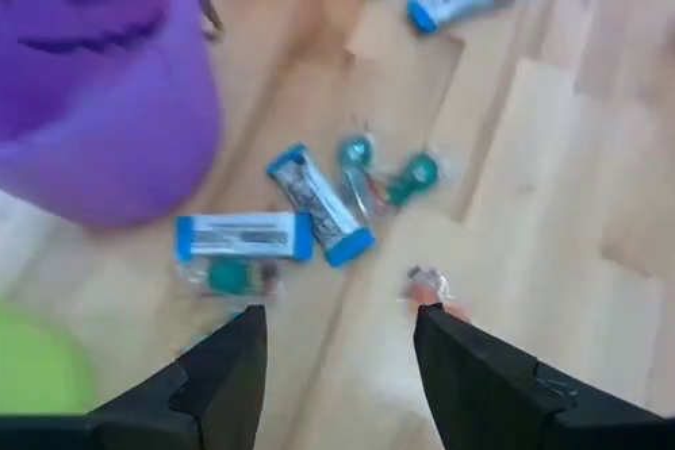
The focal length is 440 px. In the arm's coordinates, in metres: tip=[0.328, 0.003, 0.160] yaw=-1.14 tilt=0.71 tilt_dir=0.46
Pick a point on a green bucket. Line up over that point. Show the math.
Green bucket: pixel (30, 379)
Going straight down, the gripper lands at: (328, 376)
Offset right in the picture ≈ -0.146 m
Offset up in the picture ≈ -0.006 m
Picture right, in the arm's axes = (cos(yaw), sin(yaw)) = (cos(-1.14), sin(-1.14)) = (0.418, -0.909)
Picture up, in the arm's axes = (-sin(yaw), cos(yaw)) = (0.909, 0.418)
Move = offset right × picture right + offset up × picture up = -0.146 × (0.418, -0.909) + (-0.006) × (0.909, 0.418) = (-0.066, 0.130) m
Goal = tip + move = (0.328, 0.003) + (-0.066, 0.130) = (0.262, 0.133) m
Length of the move = √((-0.066)² + 0.130²) = 0.146 m
Already lined up (within 0.02 m)? 0.146 ≥ 0.02, so no
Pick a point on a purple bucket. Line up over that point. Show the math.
Purple bucket: pixel (48, 95)
Going straight down, the gripper lands at: (328, 376)
Offset right in the picture ≈ -0.203 m
Offset up in the picture ≈ 0.199 m
Picture right, in the arm's axes = (cos(yaw), sin(yaw)) = (cos(-1.14), sin(-1.14)) = (0.418, -0.909)
Picture up, in the arm's axes = (-sin(yaw), cos(yaw)) = (0.909, 0.418)
Move = offset right × picture right + offset up × picture up = -0.203 × (0.418, -0.909) + 0.199 × (0.909, 0.418) = (0.096, 0.268) m
Goal = tip + move = (0.328, 0.003) + (0.096, 0.268) = (0.424, 0.271) m
Length of the move = √(0.096² + 0.268²) = 0.285 m
Already lined up (within 0.02 m)? 0.285 ≥ 0.02, so no
